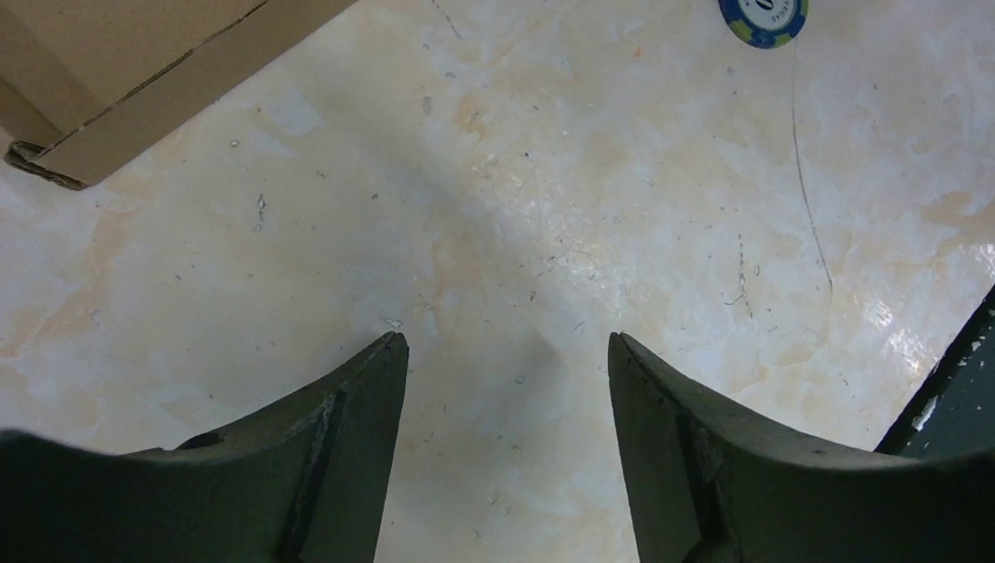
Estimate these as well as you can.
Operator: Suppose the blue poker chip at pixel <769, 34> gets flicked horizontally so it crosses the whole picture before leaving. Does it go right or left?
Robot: left
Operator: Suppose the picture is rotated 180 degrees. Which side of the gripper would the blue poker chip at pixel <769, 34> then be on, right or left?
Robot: left
